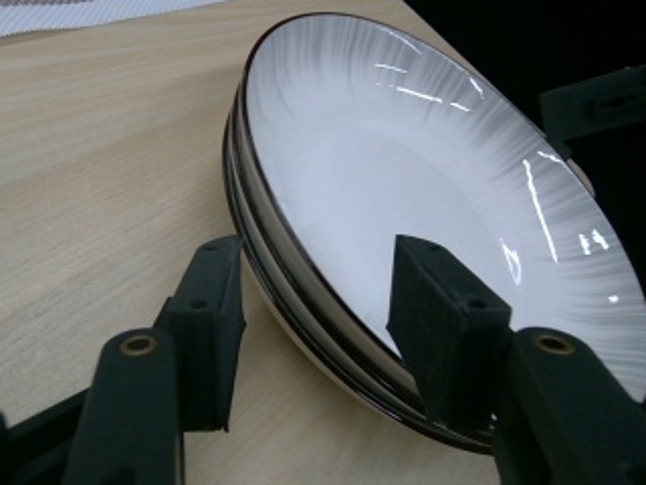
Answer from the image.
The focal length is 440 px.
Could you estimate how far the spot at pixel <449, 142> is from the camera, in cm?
Roughly 23.6 cm
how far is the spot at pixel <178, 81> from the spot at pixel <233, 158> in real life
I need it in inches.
Roughly 3.0 in
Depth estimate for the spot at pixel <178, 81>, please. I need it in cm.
Roughly 19.4 cm
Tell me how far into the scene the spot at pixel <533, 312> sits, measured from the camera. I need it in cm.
Roughly 20.9 cm
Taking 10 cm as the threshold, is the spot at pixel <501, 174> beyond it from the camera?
Yes
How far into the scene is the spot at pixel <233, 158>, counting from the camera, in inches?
Roughly 5.7 in
